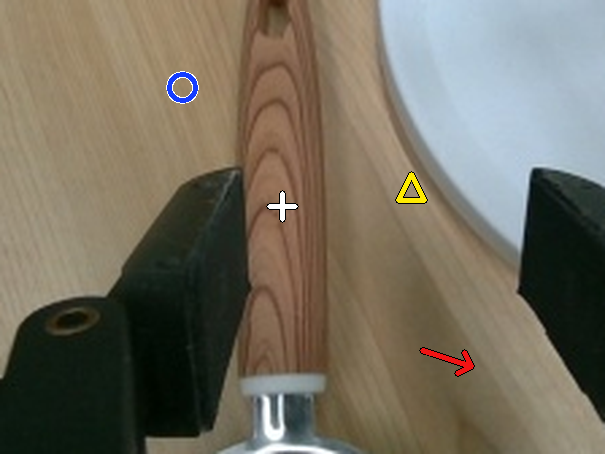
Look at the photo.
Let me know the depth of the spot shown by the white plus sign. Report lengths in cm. 14 cm
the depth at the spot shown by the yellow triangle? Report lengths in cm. 16 cm
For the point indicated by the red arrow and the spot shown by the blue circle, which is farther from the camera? the spot shown by the blue circle
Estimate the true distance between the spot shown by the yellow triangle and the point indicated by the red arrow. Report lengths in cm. 5 cm
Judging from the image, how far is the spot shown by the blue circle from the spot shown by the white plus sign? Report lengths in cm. 6 cm
